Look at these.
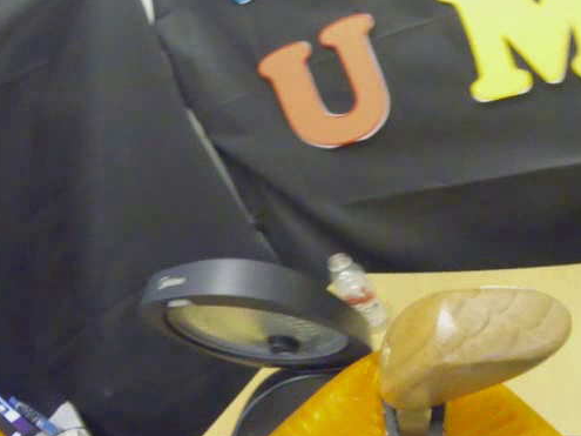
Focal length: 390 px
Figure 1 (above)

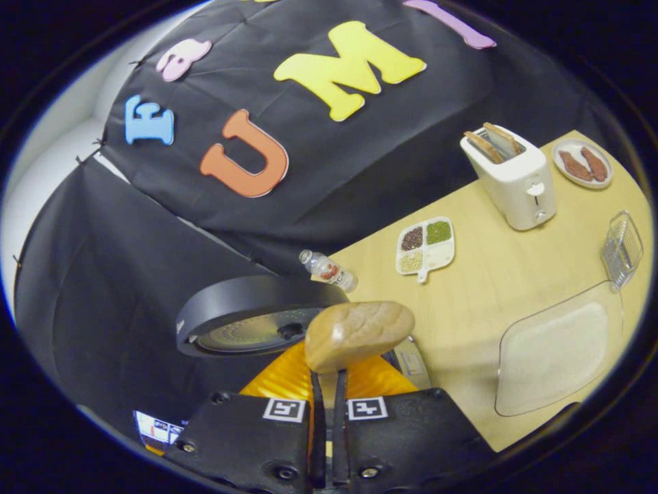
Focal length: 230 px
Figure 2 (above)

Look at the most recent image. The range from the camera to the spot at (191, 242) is 76.2 cm.
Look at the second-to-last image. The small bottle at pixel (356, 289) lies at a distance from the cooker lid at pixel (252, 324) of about 28.9 cm.
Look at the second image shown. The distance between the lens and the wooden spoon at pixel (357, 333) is 7.5 cm.
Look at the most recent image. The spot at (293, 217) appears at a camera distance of 78.4 cm.
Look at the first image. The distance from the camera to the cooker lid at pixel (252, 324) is 41.6 cm.
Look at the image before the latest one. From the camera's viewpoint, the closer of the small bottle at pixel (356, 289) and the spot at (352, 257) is the small bottle at pixel (356, 289).
